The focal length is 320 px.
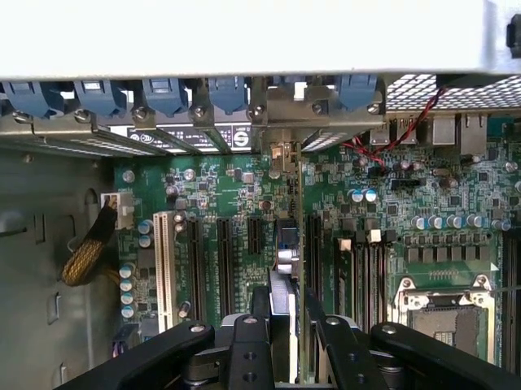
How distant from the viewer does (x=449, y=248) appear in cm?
22.4

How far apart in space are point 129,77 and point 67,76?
0.043 ft

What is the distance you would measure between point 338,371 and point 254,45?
7.7 cm

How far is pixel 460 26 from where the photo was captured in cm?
7.1

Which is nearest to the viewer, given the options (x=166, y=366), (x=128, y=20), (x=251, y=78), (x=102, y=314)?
(x=128, y=20)

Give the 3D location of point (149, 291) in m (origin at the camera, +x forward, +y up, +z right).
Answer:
(0.223, -0.065, -0.077)

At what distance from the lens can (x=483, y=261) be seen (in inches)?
9.03

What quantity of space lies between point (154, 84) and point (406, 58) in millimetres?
69

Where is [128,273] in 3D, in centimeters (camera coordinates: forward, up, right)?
(21.6, -5.1, -8.9)

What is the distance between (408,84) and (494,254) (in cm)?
16.9

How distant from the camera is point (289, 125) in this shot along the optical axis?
0.375 ft

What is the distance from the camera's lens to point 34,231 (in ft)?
0.494

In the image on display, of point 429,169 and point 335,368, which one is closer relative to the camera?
point 335,368

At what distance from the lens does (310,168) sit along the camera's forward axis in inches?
8.79

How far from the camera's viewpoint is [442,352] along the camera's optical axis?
88mm

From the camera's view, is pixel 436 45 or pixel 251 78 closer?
pixel 436 45

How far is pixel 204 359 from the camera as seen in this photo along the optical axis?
95mm

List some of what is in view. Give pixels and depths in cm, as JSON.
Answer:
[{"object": "motherboard", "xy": [237, 196], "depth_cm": 22.3}, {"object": "gpu", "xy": [286, 276], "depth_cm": 14.9}]
